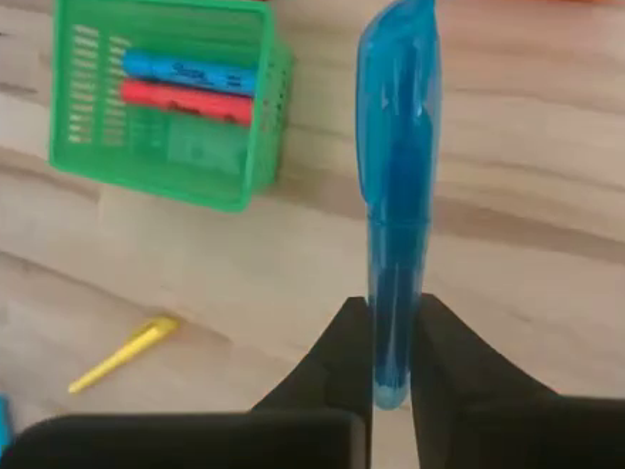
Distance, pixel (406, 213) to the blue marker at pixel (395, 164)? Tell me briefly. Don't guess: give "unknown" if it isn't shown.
Pixel (406, 213) and the blue marker at pixel (395, 164) sit about 0.010 m from each other.
